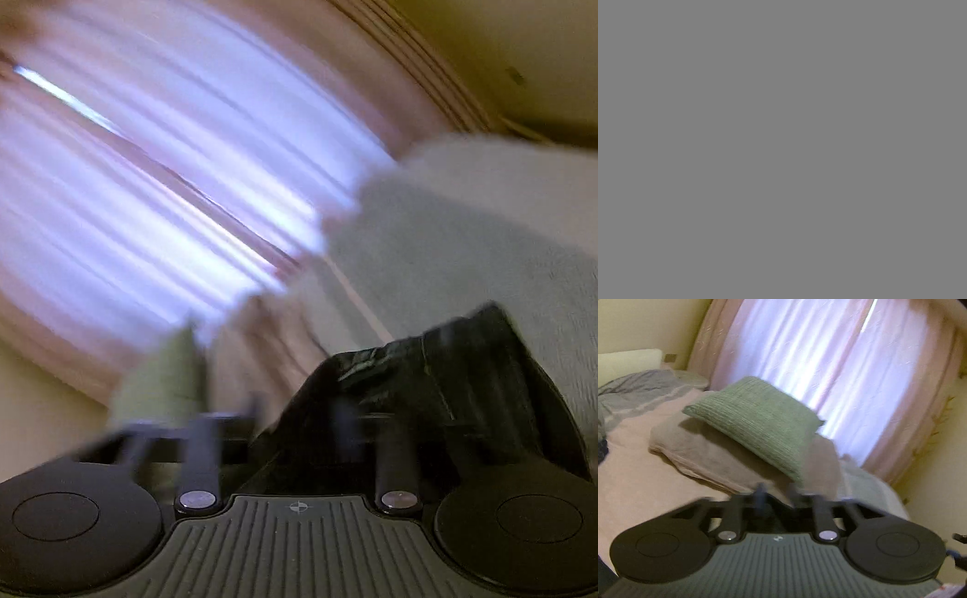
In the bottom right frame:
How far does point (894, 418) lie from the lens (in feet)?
4.340

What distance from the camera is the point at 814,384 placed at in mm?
1415

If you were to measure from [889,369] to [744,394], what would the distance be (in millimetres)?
1356

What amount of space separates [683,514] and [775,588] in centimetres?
6.0

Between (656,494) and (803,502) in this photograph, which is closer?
(803,502)

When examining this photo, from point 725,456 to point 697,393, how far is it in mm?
725

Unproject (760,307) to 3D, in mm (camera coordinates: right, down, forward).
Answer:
(-160, -1206, 1113)

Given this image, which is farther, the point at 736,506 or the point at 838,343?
the point at 838,343

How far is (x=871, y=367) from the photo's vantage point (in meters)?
1.212

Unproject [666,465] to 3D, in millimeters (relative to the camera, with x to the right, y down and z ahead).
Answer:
(-389, 66, 492)

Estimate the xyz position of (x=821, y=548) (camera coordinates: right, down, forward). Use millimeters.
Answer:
(15, 37, 52)

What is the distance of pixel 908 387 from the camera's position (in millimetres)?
1149

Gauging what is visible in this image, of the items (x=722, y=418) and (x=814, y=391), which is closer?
(x=722, y=418)

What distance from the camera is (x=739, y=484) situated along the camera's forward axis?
0.515 metres

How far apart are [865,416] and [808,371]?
0.667 m

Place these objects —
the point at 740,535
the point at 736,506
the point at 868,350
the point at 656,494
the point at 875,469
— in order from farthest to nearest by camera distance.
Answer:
1. the point at 875,469
2. the point at 868,350
3. the point at 656,494
4. the point at 736,506
5. the point at 740,535

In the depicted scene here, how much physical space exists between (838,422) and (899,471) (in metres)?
0.908

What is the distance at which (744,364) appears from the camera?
4.472 ft

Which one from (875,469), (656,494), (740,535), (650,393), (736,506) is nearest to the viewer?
(740,535)

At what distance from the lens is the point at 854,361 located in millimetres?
1241

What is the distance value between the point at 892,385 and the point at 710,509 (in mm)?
1662

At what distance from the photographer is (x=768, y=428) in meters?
0.508

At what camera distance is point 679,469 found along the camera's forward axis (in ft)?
1.616
